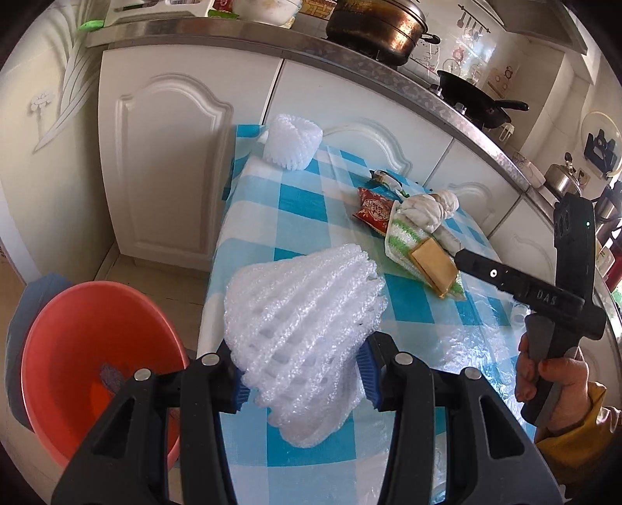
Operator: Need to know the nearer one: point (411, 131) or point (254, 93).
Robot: point (254, 93)
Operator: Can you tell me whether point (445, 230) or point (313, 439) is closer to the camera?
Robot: point (313, 439)
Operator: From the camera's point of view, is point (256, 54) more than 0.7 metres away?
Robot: nope
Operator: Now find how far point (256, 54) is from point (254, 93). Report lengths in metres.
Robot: approximately 0.079 metres
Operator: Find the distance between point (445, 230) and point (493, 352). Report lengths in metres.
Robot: approximately 0.178 metres
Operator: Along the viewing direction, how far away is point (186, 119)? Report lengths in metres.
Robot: approximately 0.374 metres
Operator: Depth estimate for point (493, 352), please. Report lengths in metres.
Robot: approximately 0.220 metres
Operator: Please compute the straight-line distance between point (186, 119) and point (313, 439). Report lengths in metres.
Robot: approximately 0.517 metres
